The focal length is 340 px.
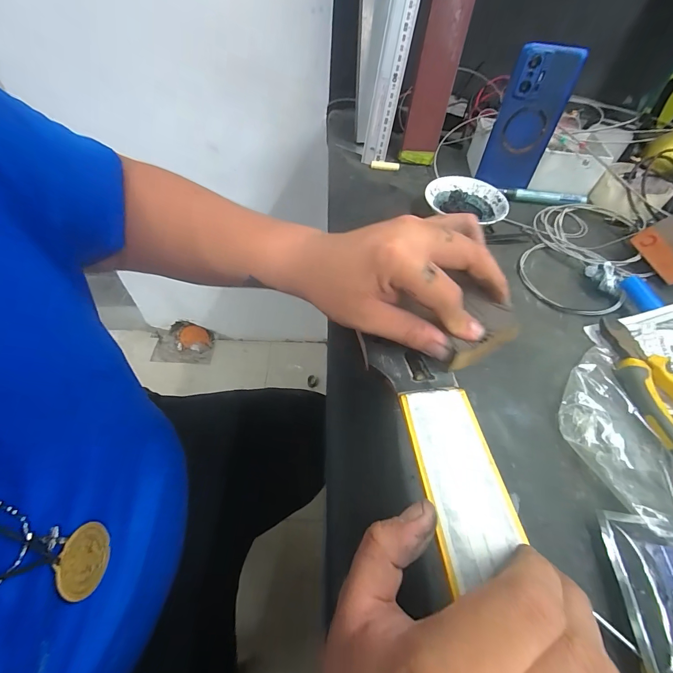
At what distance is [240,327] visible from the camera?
3.835 feet

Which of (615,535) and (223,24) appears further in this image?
(223,24)

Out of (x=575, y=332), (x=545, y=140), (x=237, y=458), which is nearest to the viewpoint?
(x=575, y=332)

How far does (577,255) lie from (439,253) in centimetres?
30.1

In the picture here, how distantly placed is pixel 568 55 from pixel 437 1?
17.1cm

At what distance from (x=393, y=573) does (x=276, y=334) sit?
3.455ft

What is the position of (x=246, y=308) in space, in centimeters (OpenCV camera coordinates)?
(-30.3, -9.3, 113.5)

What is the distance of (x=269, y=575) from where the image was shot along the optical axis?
833 millimetres

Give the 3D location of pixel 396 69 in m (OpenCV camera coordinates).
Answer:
(0.079, -0.351, 0.442)

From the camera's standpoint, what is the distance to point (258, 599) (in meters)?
0.794

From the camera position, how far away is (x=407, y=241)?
0.214 m

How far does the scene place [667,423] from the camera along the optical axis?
278 millimetres

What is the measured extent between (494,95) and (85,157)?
24.69 inches

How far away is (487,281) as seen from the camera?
240mm

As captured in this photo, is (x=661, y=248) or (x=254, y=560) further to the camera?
(x=254, y=560)

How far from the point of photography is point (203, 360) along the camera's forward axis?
3.881ft

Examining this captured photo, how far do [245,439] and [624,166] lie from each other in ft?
2.360

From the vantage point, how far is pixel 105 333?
0.276 metres

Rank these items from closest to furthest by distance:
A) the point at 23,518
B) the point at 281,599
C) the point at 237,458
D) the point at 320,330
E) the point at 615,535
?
the point at 23,518
the point at 615,535
the point at 237,458
the point at 281,599
the point at 320,330

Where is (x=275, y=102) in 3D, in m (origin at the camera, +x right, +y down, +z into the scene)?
(-0.125, -0.478, 0.685)

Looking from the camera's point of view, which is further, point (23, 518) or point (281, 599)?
point (281, 599)

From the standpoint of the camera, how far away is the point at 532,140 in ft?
1.470
